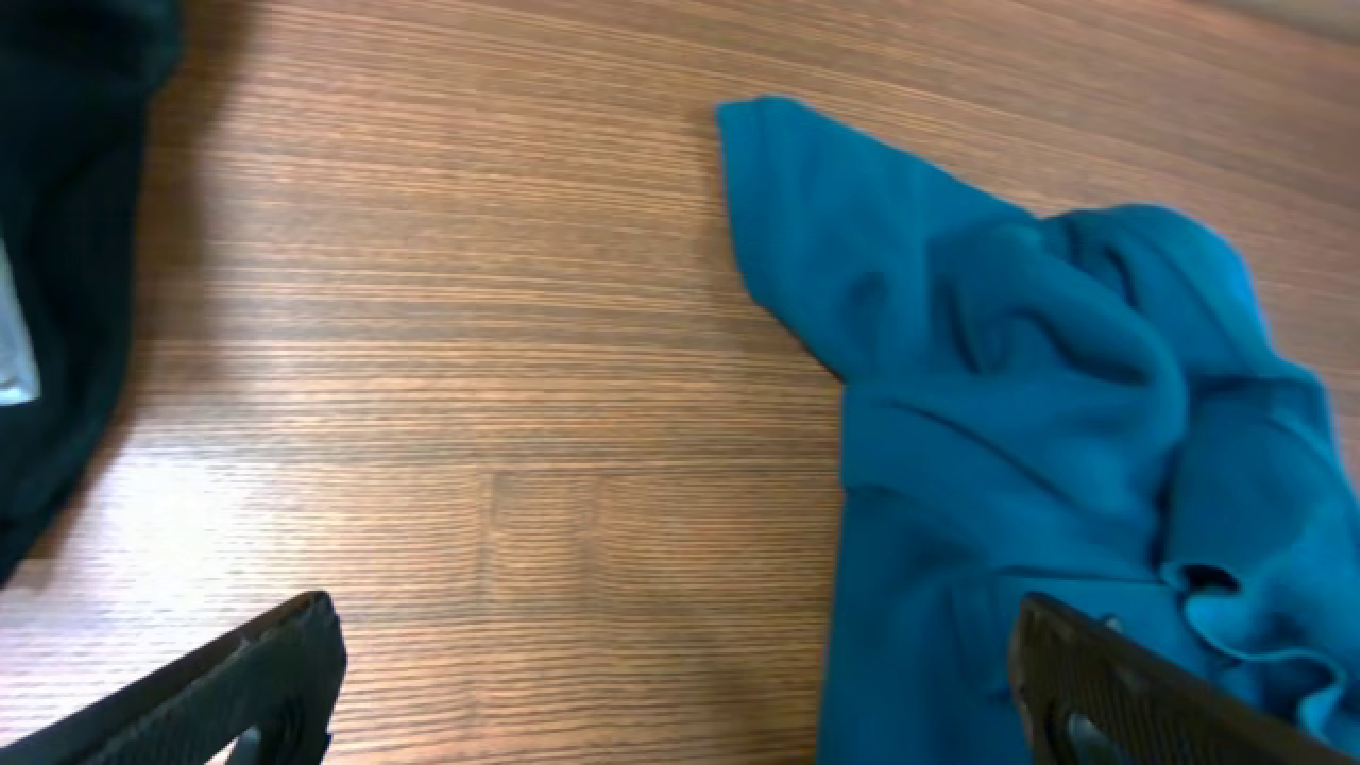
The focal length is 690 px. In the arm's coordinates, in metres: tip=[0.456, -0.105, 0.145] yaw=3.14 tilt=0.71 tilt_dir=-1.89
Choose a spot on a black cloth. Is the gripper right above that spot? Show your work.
Black cloth: pixel (88, 49)
Going straight down, the gripper lands at: (561, 571)
Offset right in the picture ≈ -0.149 m
Offset up in the picture ≈ 0.153 m
Picture right, in the arm's axes = (cos(yaw), sin(yaw)) = (cos(3.14), sin(3.14)) = (-1.000, 0.002)
Picture up, in the arm's axes = (-sin(yaw), cos(yaw)) = (-0.002, -1.000)
Move = offset right * picture right + offset up * picture up = -0.149 * (-1.000, 0.002) + 0.153 * (-0.002, -1.000) = (0.149, -0.153) m
Goal = tip + move = (0.456, -0.105) + (0.149, -0.153) = (0.605, -0.258) m
Distance to move = sqrt(0.149^2 + (-0.153)^2) = 0.214 m
Lined up (within 0.02 m)? 0.214 >= 0.02, so no
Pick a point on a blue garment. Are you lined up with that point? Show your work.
Blue garment: pixel (1089, 445)
Going straight down, the gripper lands at: (561, 571)
Offset right in the picture ≈ 0.176 m
Offset up in the picture ≈ 0.044 m
Picture right, in the arm's axes = (cos(yaw), sin(yaw)) = (cos(3.14), sin(3.14)) = (-1.000, 0.002)
Picture up, in the arm's axes = (-sin(yaw), cos(yaw)) = (-0.002, -1.000)
Move = offset right * picture right + offset up * picture up = 0.176 * (-1.000, 0.002) + 0.044 * (-0.002, -1.000) = (-0.176, -0.044) m
Goal = tip + move = (0.456, -0.105) + (-0.176, -0.044) = (0.280, -0.149) m
Distance to move = sqrt((-0.176)^2 + (-0.044)^2) = 0.181 m
Lined up (within 0.02 m)? 0.181 >= 0.02, so no
